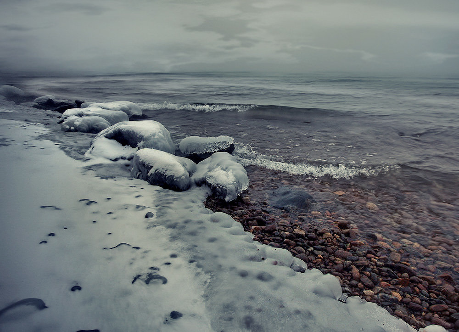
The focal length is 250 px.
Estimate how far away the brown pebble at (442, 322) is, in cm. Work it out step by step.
Edge pixels: (431, 318), (451, 325)
Actual size ≈ 15.5 cm
Apparent size = √((451 − 431)² + (325 − 318)²) = 21 px
Depth = focal length × actual size / apparent size = 250 × 15.5 / 21 = 184.5 cm
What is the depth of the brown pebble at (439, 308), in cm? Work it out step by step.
Edge pixels: (429, 308), (448, 308)
Actual size ≈ 14.4 cm
Apparent size = 448 − 429 = 19 px
Depth = focal length × actual size / apparent size = 250 × 14.4 / 19 = 189.5 cm
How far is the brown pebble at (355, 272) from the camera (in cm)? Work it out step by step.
Edge pixels: (354, 265), (356, 280)
Actual size ≈ 13.4 cm
Apparent size = √((356 − 354)² + (280 − 265)²) = 15 px
Depth = focal length × actual size / apparent size = 250 × 13.4 / 15 = 223.3 cm
